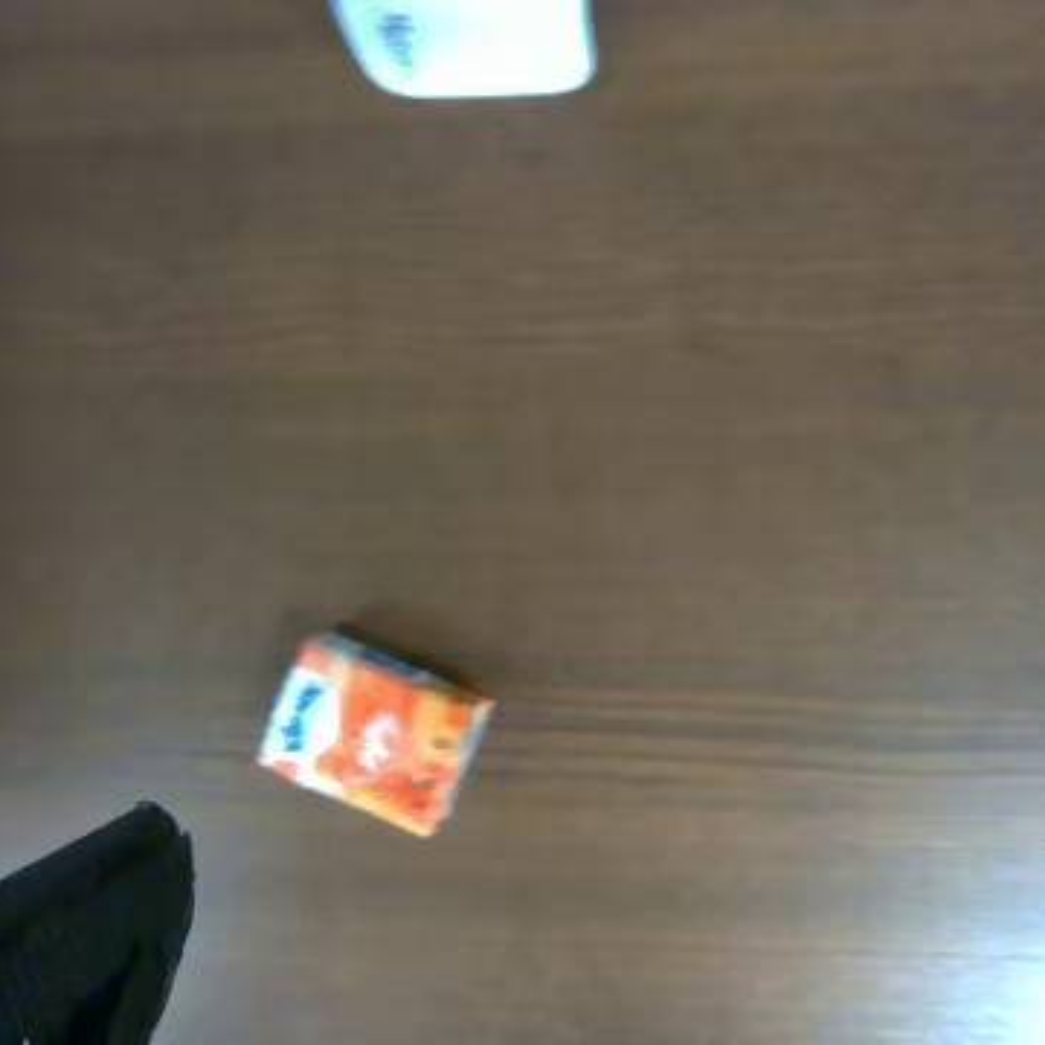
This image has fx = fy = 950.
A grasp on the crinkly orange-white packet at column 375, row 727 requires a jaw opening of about 3.1 inches.
